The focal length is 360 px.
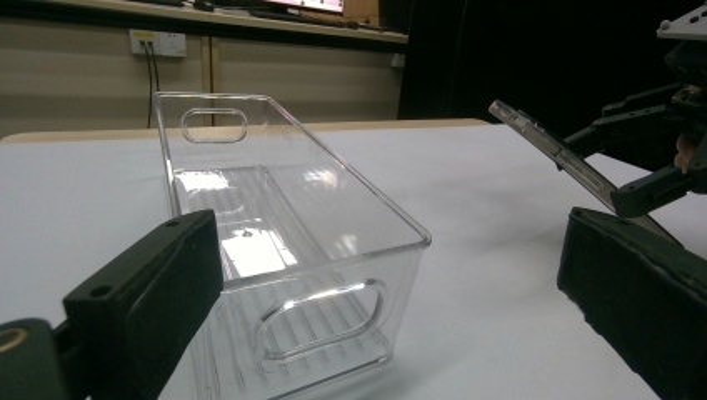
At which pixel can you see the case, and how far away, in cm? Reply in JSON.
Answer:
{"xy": [566, 157], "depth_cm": 23.8}

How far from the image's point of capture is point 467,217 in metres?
0.343

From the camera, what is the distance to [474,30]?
1.495 m

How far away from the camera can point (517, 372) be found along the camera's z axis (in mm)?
192

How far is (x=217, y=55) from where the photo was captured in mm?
1411

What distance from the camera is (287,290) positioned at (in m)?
0.132

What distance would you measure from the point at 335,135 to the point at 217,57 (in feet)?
3.762

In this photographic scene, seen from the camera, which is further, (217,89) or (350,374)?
(217,89)

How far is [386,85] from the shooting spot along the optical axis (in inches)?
79.08

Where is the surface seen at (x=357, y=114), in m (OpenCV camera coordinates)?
(0.020, -0.471, 1.979)

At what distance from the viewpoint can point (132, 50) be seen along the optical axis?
48.30 inches

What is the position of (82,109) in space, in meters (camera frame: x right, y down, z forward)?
(-0.921, -0.309, 1.216)

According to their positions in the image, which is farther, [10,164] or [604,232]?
[10,164]

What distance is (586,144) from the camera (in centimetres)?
30.7

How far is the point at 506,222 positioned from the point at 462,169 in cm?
12.8

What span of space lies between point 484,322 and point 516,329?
19 millimetres

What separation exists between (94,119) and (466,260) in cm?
142.7

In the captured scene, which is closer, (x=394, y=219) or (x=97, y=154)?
(x=394, y=219)

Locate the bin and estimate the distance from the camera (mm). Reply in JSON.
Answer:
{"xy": [284, 217], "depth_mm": 296}
